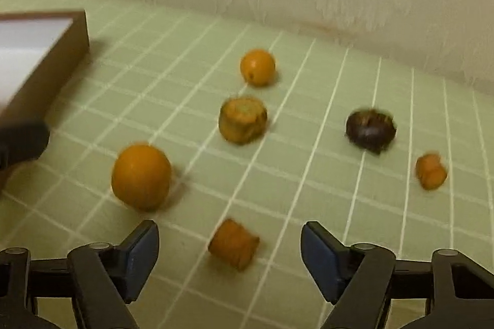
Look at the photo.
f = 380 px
- distance camera to the dark round fruit at (370,129): 0.273 m
- required jaw opening for the small orange fruit at (256,67): 0.031 m
- nearest to cam (the small brown-orange fruit at (432,172)|the small orange fruit at (256,67)): the small brown-orange fruit
